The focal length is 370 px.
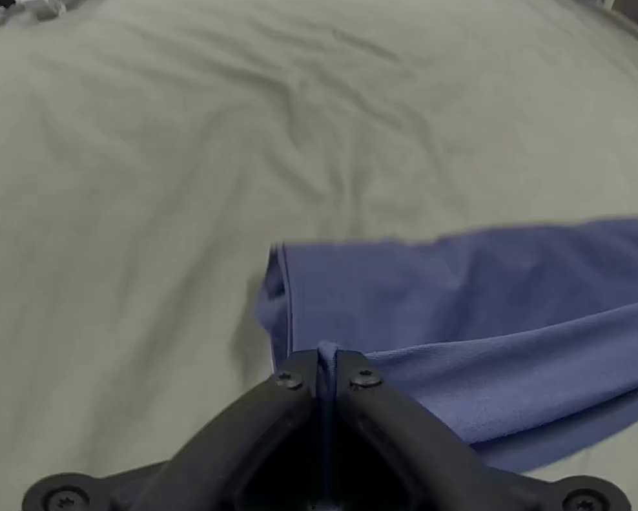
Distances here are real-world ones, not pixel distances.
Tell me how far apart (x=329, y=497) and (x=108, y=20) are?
23.07 inches

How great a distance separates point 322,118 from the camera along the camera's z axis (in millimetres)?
279

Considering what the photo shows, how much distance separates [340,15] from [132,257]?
42.1 cm

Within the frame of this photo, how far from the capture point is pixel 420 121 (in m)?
0.290

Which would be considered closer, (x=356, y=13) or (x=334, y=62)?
(x=334, y=62)

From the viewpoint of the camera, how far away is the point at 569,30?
53.8 cm

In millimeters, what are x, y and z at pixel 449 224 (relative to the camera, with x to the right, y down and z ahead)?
(85, -19, 229)

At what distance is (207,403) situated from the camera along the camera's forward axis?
0.157m

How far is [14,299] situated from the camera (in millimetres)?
169

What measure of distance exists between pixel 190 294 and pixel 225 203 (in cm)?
6.5

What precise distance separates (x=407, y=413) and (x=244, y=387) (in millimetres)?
104

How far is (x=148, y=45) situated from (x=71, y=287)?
1.018ft

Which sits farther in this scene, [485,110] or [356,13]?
[356,13]

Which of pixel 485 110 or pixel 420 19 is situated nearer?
pixel 485 110

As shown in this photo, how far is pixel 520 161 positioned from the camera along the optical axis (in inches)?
10.73

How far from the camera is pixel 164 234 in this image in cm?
20.5

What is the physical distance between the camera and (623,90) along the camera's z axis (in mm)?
409

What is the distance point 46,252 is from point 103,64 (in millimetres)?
251

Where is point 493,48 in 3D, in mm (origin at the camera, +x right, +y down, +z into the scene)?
(243, -277, 410)

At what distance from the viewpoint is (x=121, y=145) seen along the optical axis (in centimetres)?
24.5

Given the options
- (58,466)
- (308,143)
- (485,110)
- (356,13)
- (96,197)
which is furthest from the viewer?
(356,13)

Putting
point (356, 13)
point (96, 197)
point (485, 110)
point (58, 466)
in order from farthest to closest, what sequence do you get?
point (356, 13)
point (485, 110)
point (96, 197)
point (58, 466)

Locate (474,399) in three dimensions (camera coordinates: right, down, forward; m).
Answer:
(0.065, 0.064, 0.142)
